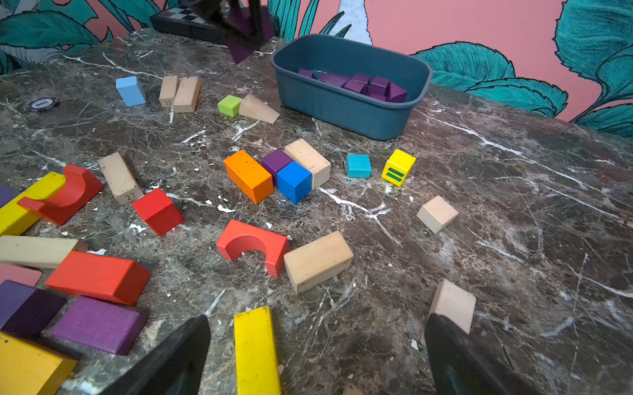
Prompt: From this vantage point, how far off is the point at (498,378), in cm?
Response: 6.1 cm.

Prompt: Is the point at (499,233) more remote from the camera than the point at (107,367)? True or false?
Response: True.

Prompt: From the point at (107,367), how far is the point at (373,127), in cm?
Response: 37.1 cm.

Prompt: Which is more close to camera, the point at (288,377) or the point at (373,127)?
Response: The point at (288,377).

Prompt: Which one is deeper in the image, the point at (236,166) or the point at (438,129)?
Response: The point at (438,129).

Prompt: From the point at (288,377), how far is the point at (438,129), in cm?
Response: 39.3 cm.

